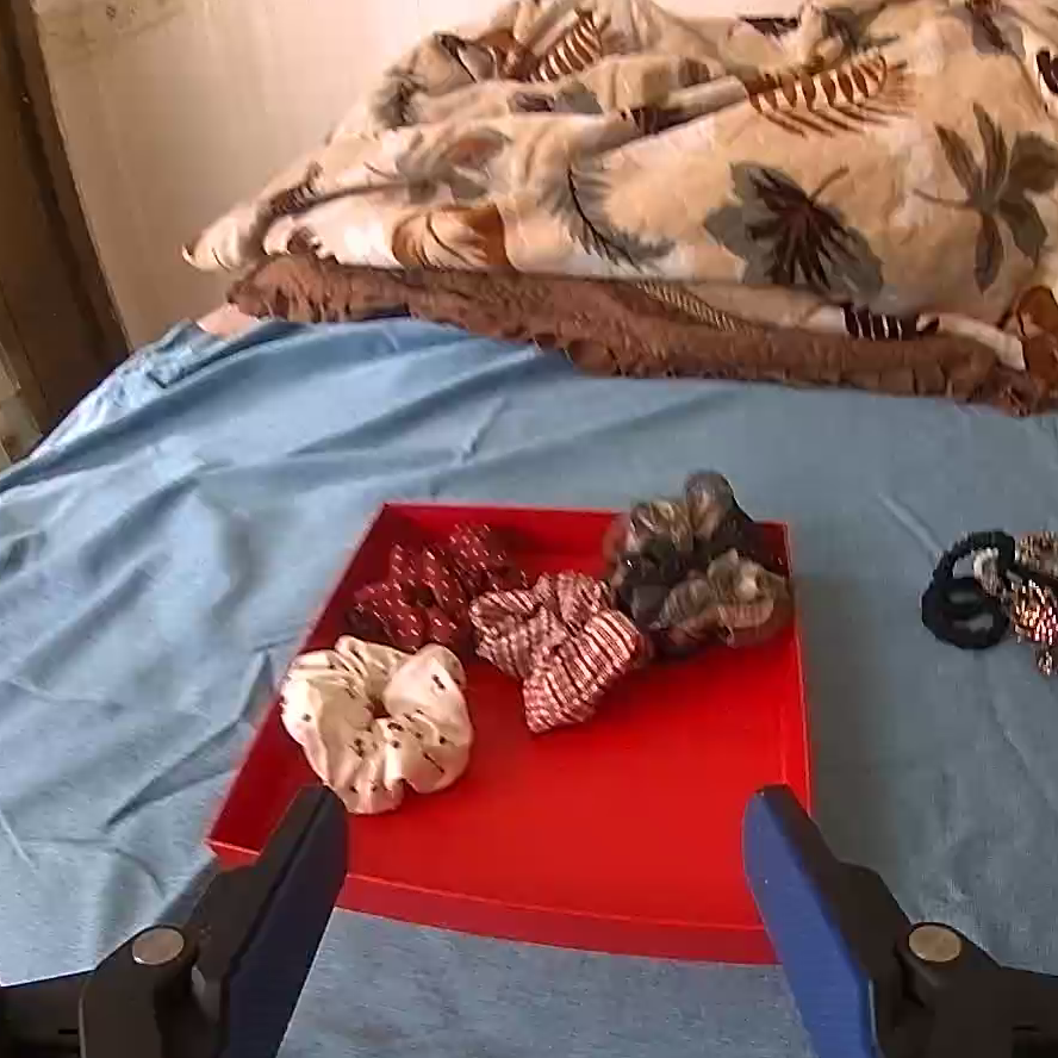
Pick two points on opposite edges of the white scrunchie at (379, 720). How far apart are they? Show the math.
Real size: about 7.7 cm
Opposite edges: (299, 749), (465, 685)
Apparent size = sqrt((465 - 299)^2 + (749 - 685)^2) = 178 px
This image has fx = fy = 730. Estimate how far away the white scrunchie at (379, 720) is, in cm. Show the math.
Distance from the camera = focal length * real size / apparent size = 730 * 7.7 / 178 = 31.6 cm
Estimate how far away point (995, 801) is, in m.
0.29
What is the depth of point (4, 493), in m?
0.55
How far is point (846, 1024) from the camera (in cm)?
6.6
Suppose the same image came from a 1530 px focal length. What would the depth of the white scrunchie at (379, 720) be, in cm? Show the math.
Distance from the camera = focal length * real size / apparent size = 1530 * 7.7 / 178 = 66.2 cm
